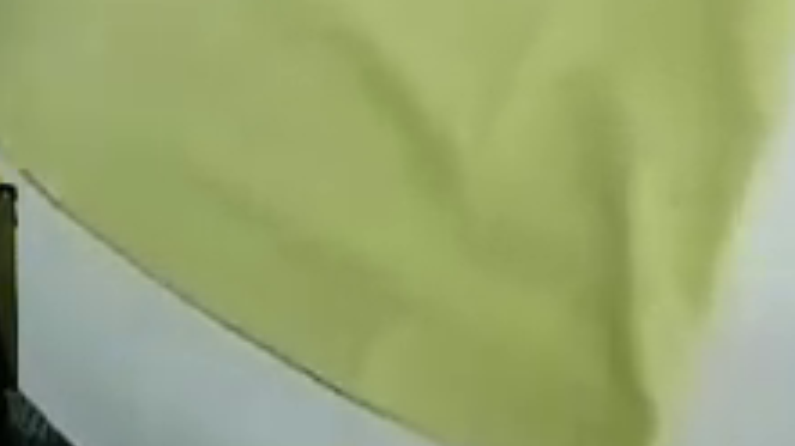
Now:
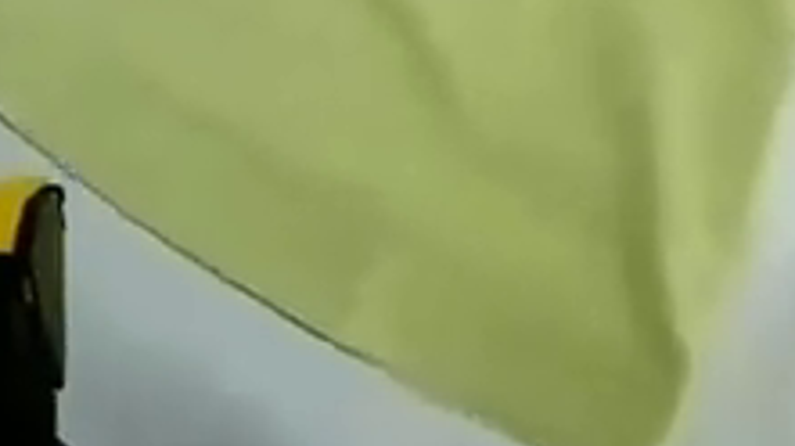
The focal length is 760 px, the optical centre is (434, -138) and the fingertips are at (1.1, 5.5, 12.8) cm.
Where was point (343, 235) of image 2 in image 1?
[355, 303]
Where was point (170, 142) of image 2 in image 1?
[201, 220]
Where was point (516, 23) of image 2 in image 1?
[508, 114]
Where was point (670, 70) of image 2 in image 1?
[647, 153]
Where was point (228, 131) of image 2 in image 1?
[252, 211]
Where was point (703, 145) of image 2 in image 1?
[674, 221]
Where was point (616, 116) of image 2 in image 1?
[597, 197]
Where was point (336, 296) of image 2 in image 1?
[349, 356]
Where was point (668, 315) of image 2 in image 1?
[639, 373]
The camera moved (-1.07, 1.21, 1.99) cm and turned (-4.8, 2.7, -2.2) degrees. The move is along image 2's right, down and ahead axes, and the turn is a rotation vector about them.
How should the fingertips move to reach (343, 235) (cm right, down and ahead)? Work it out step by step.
Same point in image 1: (355, 303)
Lens distortion: too large to triangulate
Depth by eye ≈ 14.4 cm
Right of the camera ≈ -1.9 cm
Down from the camera ≈ 7.8 cm
Offset = (right, down, depth) - fingertips = (-1.9, 7.8, 14.4) - (1.1, 5.5, 12.8) = (-3.0, 2.3, 1.6) cm
Between the fingers? no
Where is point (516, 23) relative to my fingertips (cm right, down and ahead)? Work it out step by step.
Same point in image 1: (508, 114)
Lens distortion: small
With the camera's turn undone = (508, 114) rotated by (4.8, -2.7, 2.2) degrees = (462, 46)
Disparity in x = 462 - 516 = -54 px
Pixels from centre = 462 - 434 = 28 px
Depth = (focal length · move right - pixels from centre · move ahead) / disparity = (760 · (-1.07) - 28 · 1.99) / (-54) = (-813.2 - 55.72) / (-54) = -868.92 / (-54) = 16.1 cm
Right of the camera = (x - centre x) · depth / focal length = (516 - 434) · 16.1 / 760 = 1.7 cm
Down from the camera = (y - centre y) · depth / focal length = (23 - (-138)) · 16.1 / 760 = 3.4 cm
Offset = (right, down, depth) - fingertips = (1.7, 3.4, 16.1) - (1.1, 5.5, 12.8) = (0.6, -2.1, 3.3) cm
Between the fingers? no
